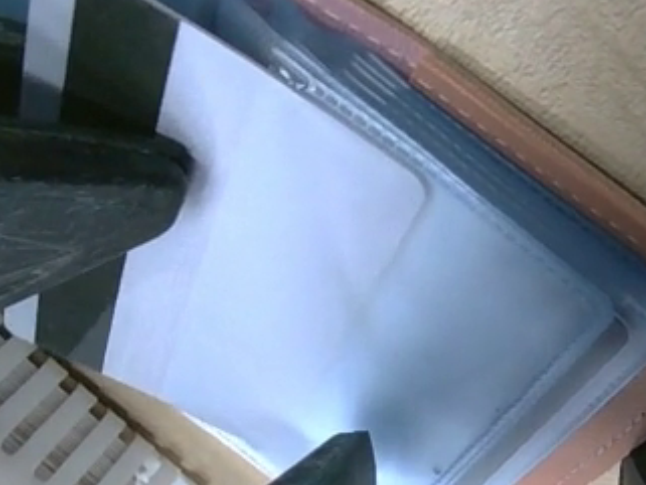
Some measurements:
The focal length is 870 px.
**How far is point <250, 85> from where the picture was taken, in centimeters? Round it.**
12 centimeters

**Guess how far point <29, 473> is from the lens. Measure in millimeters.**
219 millimeters

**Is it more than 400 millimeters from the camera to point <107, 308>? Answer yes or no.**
no

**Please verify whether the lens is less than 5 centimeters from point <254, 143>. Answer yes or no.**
no

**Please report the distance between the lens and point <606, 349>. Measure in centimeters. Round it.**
12 centimeters

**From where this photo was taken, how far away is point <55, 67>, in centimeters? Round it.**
13 centimeters

